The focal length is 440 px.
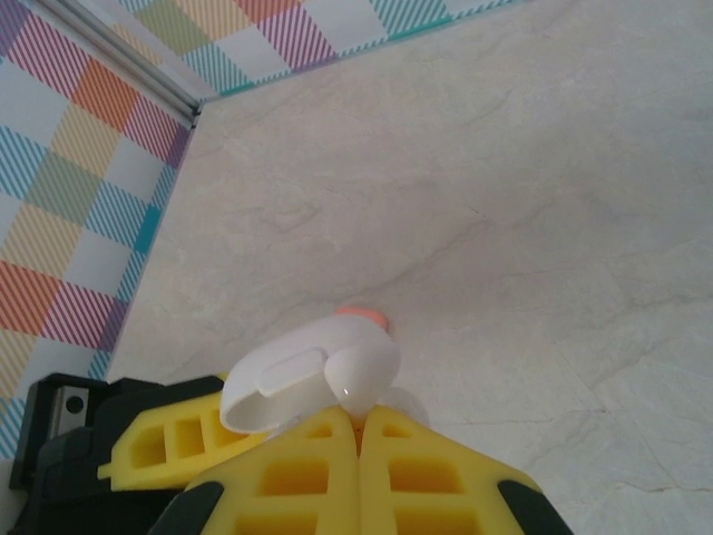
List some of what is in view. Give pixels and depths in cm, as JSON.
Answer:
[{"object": "open lid", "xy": [280, 385], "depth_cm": 9.4}]

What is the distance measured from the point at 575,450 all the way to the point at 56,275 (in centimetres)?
70.0

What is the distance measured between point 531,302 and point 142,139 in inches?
27.84

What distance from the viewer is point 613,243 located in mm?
345

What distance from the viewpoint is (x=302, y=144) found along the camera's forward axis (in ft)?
1.94

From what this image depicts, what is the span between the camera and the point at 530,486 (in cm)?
6.1

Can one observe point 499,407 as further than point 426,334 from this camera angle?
No

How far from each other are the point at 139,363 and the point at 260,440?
565 mm

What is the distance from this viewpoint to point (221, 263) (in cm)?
58.8

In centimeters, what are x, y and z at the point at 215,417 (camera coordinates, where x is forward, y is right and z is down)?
(11.8, -3.7, 4.0)

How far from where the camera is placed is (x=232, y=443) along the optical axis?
11.4 centimetres

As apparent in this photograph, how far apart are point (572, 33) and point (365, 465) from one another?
1.656 ft

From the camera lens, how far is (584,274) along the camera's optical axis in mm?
348

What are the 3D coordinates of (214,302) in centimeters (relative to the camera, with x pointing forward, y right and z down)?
(56.7, -17.7, 4.3)

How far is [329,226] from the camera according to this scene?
510 millimetres

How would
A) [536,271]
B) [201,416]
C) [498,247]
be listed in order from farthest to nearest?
[498,247] → [536,271] → [201,416]

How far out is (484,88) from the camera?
0.47 meters

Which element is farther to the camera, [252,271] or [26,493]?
[252,271]
